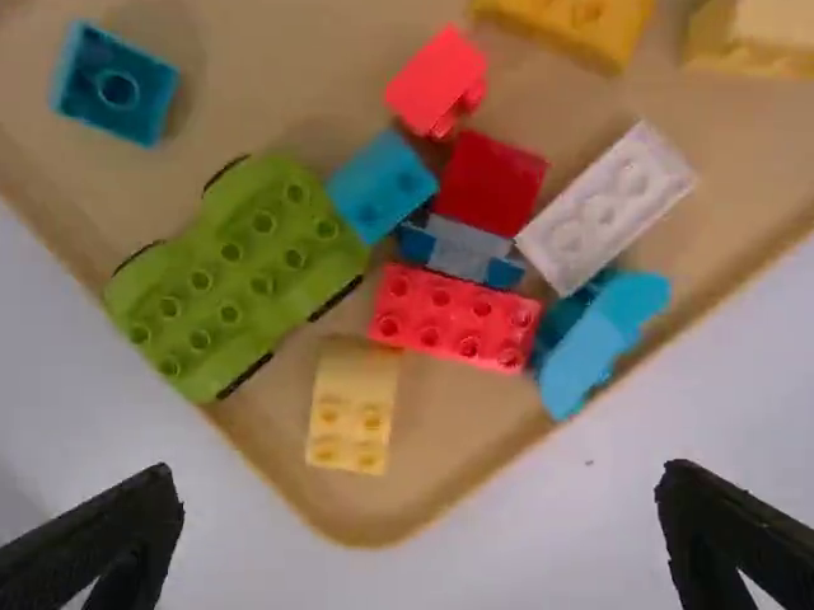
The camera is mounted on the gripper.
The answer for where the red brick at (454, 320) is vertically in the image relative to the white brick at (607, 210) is down.
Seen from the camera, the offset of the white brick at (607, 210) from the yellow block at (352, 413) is 96 millimetres right, 78 millimetres up and 10 millimetres back.
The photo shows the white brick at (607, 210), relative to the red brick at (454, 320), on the right.
